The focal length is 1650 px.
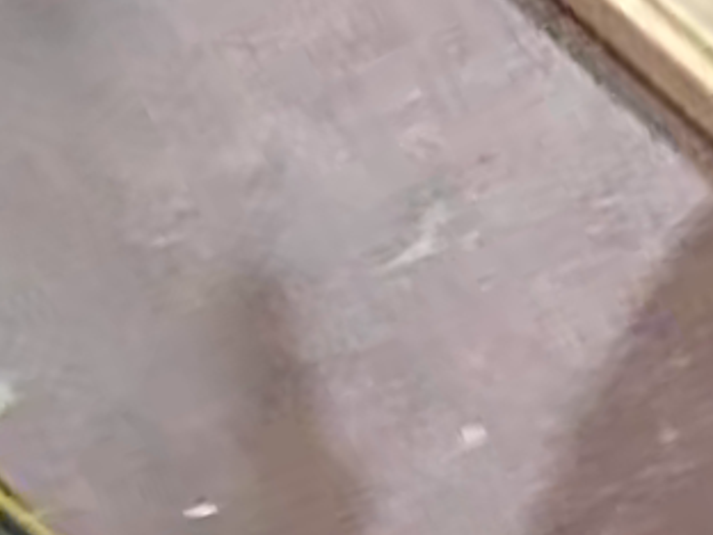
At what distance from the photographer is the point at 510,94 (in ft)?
3.54

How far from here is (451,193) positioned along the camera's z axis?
1057 mm

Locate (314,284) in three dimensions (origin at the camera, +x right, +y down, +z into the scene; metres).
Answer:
(-0.027, 0.011, 1.036)

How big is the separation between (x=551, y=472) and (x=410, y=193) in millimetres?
199

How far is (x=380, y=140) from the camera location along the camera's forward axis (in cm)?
106.8

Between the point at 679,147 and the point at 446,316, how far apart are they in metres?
0.19

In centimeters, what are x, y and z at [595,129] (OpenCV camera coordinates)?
(15.3, -8.8, 106.9)

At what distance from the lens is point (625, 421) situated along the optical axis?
101.0 cm

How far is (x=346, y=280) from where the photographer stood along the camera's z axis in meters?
1.04

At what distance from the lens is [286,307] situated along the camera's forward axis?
103.0 centimetres

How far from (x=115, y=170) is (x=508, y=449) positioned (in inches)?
12.03

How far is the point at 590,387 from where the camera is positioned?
1.02 m

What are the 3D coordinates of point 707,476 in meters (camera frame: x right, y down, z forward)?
(0.210, 0.126, 0.995)

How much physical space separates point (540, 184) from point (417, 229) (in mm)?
84

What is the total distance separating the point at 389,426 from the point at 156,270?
17.6cm

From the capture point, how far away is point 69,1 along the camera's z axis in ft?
3.62

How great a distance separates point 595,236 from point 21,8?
40.6 centimetres

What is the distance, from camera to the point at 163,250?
1039 mm
